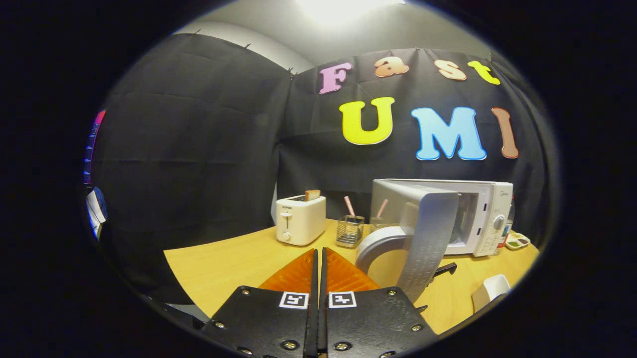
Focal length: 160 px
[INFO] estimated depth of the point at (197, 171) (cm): 65.8
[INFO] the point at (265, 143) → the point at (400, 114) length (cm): 82.2
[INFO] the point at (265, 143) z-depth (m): 0.980
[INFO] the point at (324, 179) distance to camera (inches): 36.0
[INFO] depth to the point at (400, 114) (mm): 672
